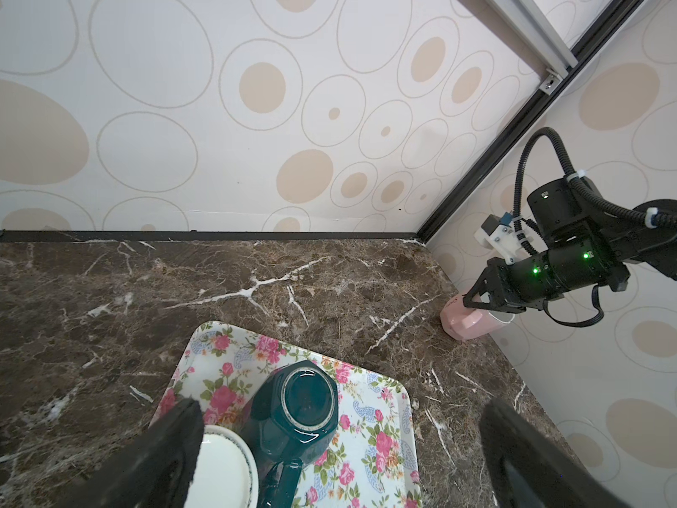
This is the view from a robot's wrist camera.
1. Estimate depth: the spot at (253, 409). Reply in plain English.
The estimated depth of the spot at (253, 409) from the camera is 23.6 cm.
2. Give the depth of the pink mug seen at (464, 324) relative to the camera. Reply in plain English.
The distance between the camera and the pink mug seen at (464, 324) comes out to 49.5 cm.
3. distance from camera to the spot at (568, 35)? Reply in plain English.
The spot at (568, 35) appears at a camera distance of 50.0 cm.
